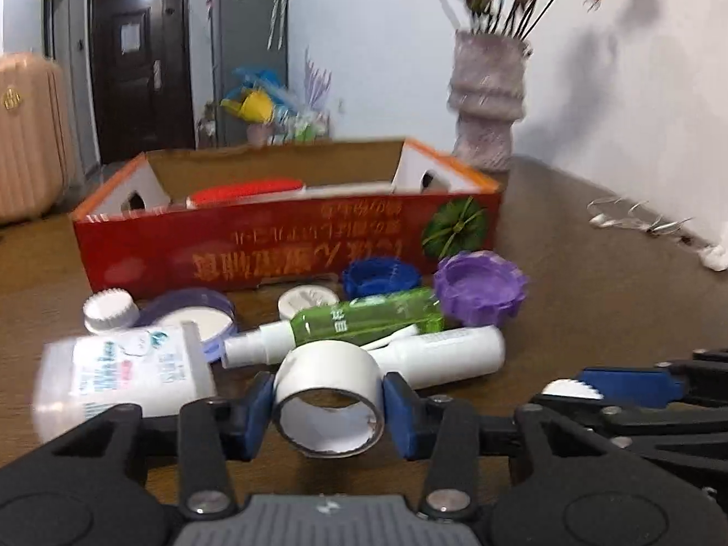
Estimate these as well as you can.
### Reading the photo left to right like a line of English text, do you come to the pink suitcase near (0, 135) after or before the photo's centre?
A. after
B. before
B. before

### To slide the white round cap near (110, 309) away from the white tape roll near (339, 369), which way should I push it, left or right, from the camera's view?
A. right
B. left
B. left

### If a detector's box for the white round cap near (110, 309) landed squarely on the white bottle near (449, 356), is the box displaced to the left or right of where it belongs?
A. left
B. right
B. right

